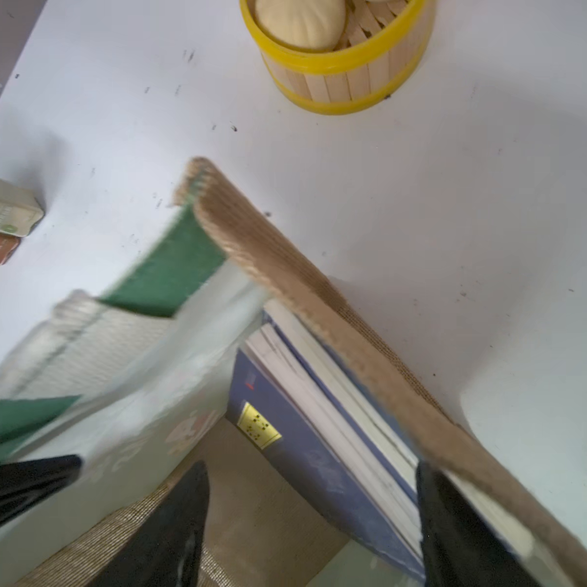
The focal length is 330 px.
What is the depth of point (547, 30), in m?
0.280
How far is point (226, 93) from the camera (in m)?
0.346
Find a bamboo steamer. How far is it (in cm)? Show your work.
Pixel: (336, 82)
Edge pixels: (262, 57), (421, 57)
Size in pixels = 421 − 262 = 159 px
True size ≈ 13.8 cm
Distance = focal length × true size / size in pixels = 330 × 13.8 / 159 = 28.6 cm
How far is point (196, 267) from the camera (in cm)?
10.4
